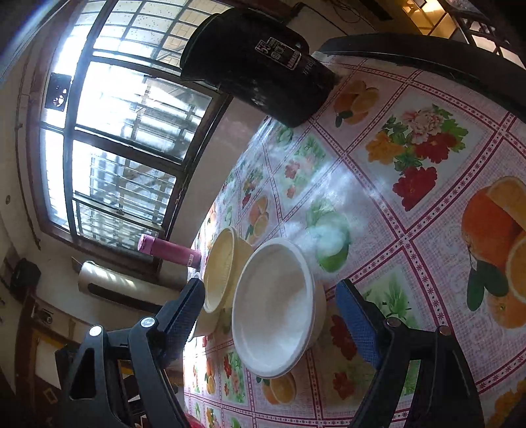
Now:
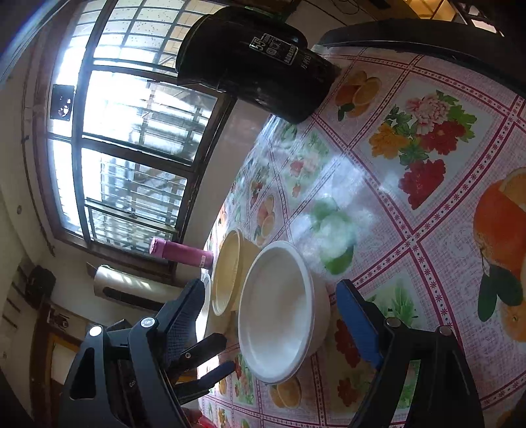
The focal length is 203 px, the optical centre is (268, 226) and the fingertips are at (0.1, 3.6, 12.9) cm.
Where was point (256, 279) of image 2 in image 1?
[251, 276]
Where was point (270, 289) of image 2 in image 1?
[265, 286]
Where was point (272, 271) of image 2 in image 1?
[267, 269]
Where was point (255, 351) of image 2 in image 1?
[250, 347]
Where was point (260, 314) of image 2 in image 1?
[254, 311]
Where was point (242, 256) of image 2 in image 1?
[236, 254]
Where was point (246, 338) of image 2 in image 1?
[240, 335]
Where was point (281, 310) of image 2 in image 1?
[276, 307]
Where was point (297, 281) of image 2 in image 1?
[295, 279]
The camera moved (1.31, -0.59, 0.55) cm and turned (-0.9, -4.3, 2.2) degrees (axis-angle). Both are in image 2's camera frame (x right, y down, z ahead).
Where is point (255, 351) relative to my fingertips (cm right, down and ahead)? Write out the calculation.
Same point in image 1: (250, 347)
Lens distortion: noticeable, but triangulation still works here
With the camera's turn undone = (250, 347) rotated by (0.9, 4.3, -2.2) degrees = (270, 343)
Parallax in x = 270 - 255 = 15 px
Pixels from centre = 270 - 268 = 2 px
Depth = (focal length * move right - pixels from centre * move ahead) / parallax = (203 * 1.31 - 2 * 0.55) / 15 = (265.93 - 1.1) / 15 = 264.83 / 15 = 17.7 cm
Right of the camera ≈ -1.3 cm
Down from the camera ≈ 12.6 cm
From the fingertips = (right, down, depth) - fingertips = (-1.3, 12.6, 17.7) - (0.1, 3.6, 12.9) = (-1.4, 9.0, 4.8) cm
If I closed now, would that point be between the fingertips? no
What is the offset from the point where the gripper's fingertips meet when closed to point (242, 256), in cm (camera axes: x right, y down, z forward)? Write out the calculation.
Same point in image 1: (236, 254)
Lens distortion: small
With the camera's turn undone = (236, 254) rotated by (0.9, 4.3, -2.2) degrees = (253, 251)
Parallax in x = 253 - 242 = 11 px
Pixels from centre = 253 - 268 = -15 px
Depth = (focal length * move right - pixels from centre * move ahead) / parallax = (203 * 1.31 - (-15) * 0.55) / 11 = (265.93 - (-8.25)) / 11 = 274.18 / 11 = 24.9 cm
Right of the camera = (x - centre x) * depth / focal length = (242 - 268) * 24.9 / 203 = -3.2 cm
Down from the camera = (y - centre y) * depth / focal length = (256 - 226) * 24.9 / 203 = 3.7 cm
From the fingertips = (right, down, depth) - fingertips = (-3.2, 3.7, 24.9) - (0.1, 3.6, 12.9) = (-3.3, 0.1, 12.0) cm
If I closed now, would that point be between the fingertips? no
